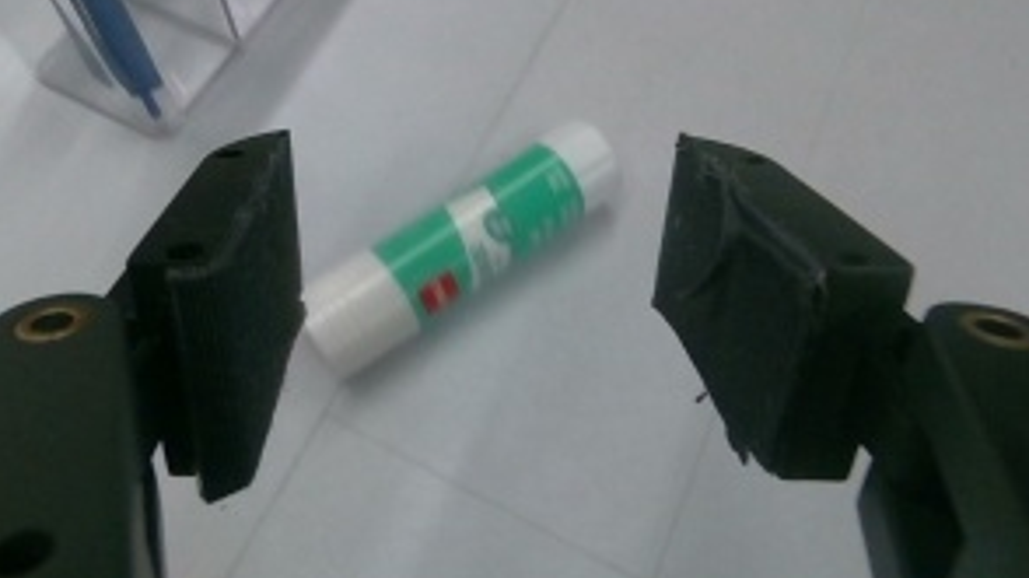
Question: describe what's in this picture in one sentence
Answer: A green and white glue stick lies on a pale surface between two black gripper jaws, with a clear plastic holder containing something blue at the top left.

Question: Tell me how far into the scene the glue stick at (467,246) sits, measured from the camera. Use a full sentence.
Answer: The glue stick at (467,246) sits 19.8 cm from the camera.

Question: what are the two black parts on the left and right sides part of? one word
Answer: gripper

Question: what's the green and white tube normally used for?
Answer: sticking paper together

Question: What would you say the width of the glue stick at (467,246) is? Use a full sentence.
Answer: From the image, the width of the glue stick at (467,246) is estimated at 2.4 cm.

